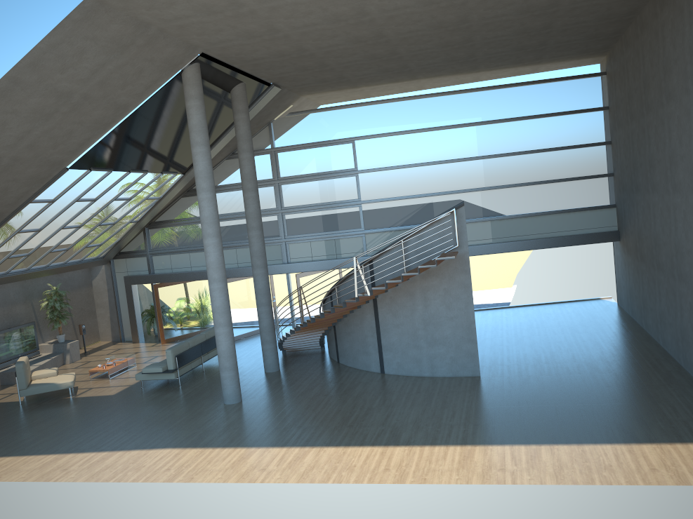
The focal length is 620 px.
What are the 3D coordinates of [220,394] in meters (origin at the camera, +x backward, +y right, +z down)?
(-13.67, -2.77, 2.97)

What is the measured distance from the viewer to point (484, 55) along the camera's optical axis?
1534cm

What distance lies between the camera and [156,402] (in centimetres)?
1355

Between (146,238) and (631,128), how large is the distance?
1470 cm

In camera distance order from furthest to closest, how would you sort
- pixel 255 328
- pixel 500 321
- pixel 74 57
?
pixel 255 328 > pixel 500 321 > pixel 74 57

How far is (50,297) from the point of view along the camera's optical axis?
18.8 metres

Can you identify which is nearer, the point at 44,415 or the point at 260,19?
the point at 260,19

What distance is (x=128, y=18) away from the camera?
9774mm

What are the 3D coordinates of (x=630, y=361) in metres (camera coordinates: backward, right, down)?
(-12.79, 5.83, 2.09)

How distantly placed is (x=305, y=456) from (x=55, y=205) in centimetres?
896

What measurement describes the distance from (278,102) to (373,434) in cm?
1049

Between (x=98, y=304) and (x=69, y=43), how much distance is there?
1406cm

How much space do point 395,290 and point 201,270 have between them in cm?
846

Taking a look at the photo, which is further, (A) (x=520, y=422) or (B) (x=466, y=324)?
(B) (x=466, y=324)

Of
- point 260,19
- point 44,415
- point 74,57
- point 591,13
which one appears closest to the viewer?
point 74,57

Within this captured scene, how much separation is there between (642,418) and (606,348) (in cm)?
443

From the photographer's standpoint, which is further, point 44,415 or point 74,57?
point 44,415

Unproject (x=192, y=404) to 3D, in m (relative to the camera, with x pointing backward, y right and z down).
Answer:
(-13.15, -3.25, 3.06)

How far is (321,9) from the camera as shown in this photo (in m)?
10.4

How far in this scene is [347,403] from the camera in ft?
39.6

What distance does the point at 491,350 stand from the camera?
1490 centimetres

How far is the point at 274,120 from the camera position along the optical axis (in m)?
18.6

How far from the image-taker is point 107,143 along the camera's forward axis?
43.3 feet
